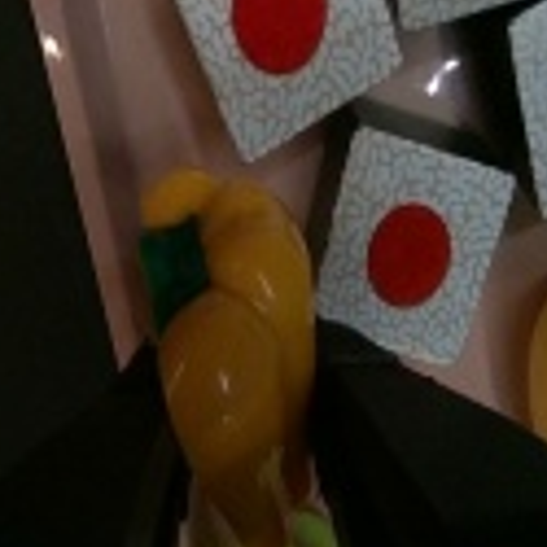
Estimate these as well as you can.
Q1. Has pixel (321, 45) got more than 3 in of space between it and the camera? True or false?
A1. true

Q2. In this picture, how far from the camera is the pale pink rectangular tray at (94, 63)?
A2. 6.3 in

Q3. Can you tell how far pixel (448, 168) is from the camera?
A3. 6.0 in

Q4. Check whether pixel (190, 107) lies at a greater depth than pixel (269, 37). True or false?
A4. true

